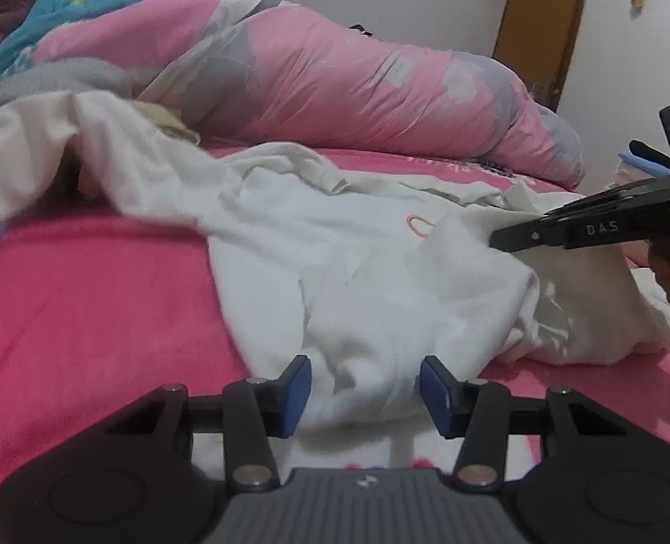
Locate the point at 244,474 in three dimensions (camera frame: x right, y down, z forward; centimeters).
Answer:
(-1.7, 3.7, 6.2)

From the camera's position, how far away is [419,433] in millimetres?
157

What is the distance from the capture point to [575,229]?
0.19 m

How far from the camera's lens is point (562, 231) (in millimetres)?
195

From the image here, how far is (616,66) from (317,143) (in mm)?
1915

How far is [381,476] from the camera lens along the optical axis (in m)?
0.06

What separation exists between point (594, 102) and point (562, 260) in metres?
2.10

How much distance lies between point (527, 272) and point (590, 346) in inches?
3.19

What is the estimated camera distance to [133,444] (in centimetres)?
6.5

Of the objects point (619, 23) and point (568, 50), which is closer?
point (619, 23)

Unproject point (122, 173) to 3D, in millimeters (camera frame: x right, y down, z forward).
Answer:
(-176, -81, 272)

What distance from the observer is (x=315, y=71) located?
1.828 ft

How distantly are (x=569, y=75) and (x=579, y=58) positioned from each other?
13.4 centimetres

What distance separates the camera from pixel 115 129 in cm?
27.8

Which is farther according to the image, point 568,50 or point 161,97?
point 568,50

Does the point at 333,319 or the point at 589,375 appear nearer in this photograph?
the point at 333,319

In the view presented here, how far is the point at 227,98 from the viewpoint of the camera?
1.746 feet
